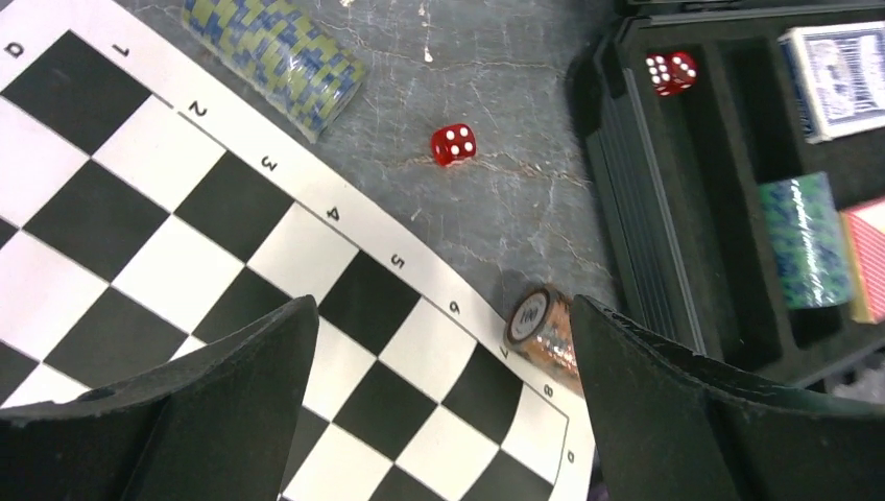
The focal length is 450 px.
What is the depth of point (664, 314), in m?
0.231
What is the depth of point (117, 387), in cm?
7.9
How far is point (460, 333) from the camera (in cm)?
22.2
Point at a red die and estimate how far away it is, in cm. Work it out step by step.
Pixel: (453, 141)
Endpoints: (433, 151), (474, 135)
Apparent size = √((474 - 433)² + (151 - 135)²) = 44 px
Actual size ≈ 2.2 cm
Distance from the camera = focal length · actual size / apparent size = 450 · 2.2 / 44 = 22.5 cm
